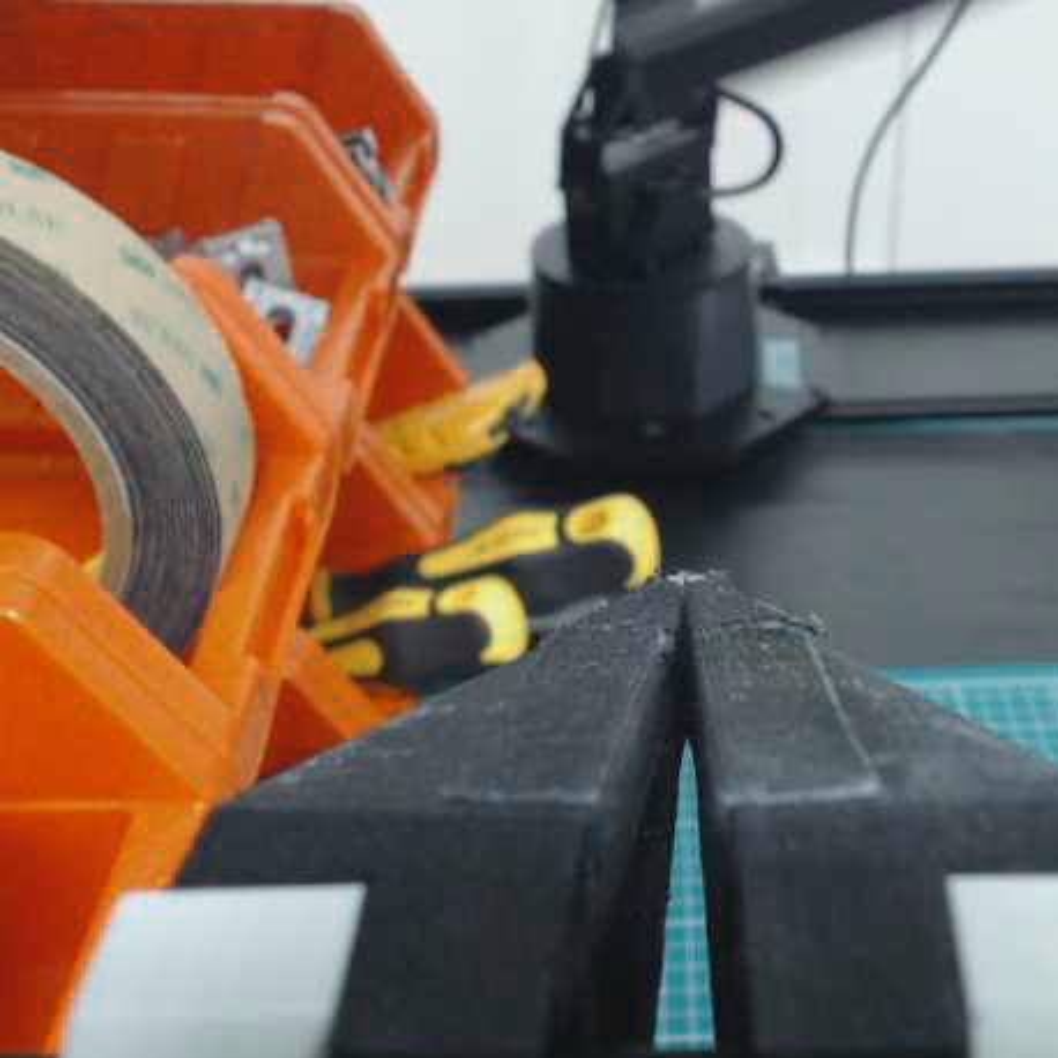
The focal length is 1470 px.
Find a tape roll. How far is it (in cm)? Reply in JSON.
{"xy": [116, 393], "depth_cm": 23.1}
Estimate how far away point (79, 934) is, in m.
0.227
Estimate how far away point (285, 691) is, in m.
0.330
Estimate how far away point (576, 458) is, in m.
0.716
